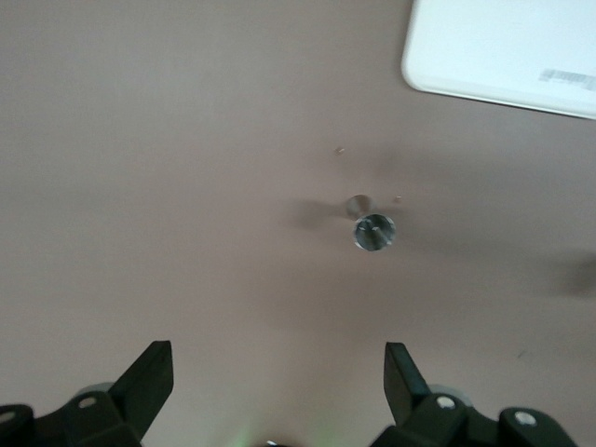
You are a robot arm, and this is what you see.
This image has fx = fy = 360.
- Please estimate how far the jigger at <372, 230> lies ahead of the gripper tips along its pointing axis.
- 272 millimeters forward.
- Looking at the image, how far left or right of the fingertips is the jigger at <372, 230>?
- Approximately 96 millimeters right.
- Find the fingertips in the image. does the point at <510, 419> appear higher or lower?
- In the image, the point at <510, 419> appears lower than the fingertips.
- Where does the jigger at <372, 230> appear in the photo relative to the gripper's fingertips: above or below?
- In the photo, the jigger at <372, 230> is above the gripper's fingertips.
